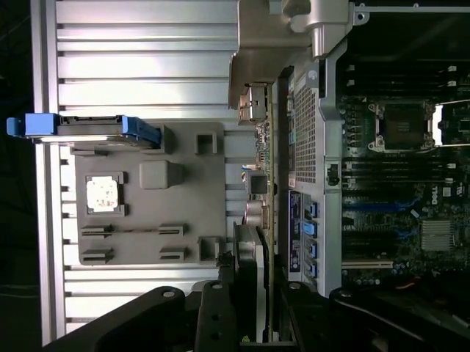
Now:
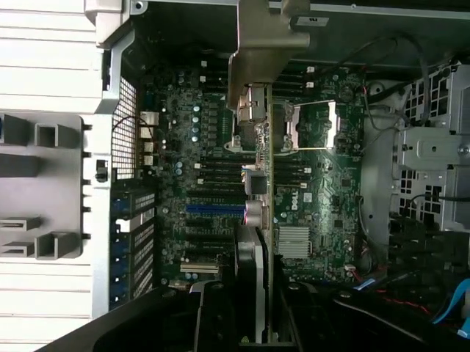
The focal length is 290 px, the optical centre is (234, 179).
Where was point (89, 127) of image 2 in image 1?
[229, 133]
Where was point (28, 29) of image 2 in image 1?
[168, 41]
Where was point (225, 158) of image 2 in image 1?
[368, 157]
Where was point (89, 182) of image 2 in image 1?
[231, 187]
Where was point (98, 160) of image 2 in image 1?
[331, 165]
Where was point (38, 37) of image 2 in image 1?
[178, 48]
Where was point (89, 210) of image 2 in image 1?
[231, 214]
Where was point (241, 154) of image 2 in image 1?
[384, 153]
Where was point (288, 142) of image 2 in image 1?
[428, 140]
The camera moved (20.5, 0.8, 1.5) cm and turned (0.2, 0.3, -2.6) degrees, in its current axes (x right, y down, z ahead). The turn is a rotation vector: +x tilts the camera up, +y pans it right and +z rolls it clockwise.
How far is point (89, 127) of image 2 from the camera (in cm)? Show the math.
In image 1: (229, 133)
Lens distortion: small
With the camera's turn undone = (229, 133) rotated by (-0.2, -0.3, 2.6) degrees = (230, 134)
Shift in x = 230 − 89 = 141 px
Pixels from centre = 230 − 234 = -4 px
Depth = (focal length × move right − pixels from centre × move ahead) ÷ shift = (290 × 20.5 − (-4) × 1.5) ÷ 141 = (5945 − (-6)) ÷ 141 = 5951 ÷ 141 = 42.2 cm
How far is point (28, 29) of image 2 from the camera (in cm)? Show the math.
In image 1: (168, 41)
Lens distortion: small
With the camera's turn undone = (168, 41) rotated by (-0.2, -0.3, 2.6) degrees = (173, 39)
Shift in x = 173 − 28 = 145 px
Pixels from centre = 173 − 234 = -61 px
Depth = (focal length × move right − pixels from centre × move ahead) ÷ shift = (290 × 20.5 − (-61) × 1.5) ÷ 145 = (5945 − (-91.5)) ÷ 145 = 6036.5 ÷ 145 = 41.6 cm
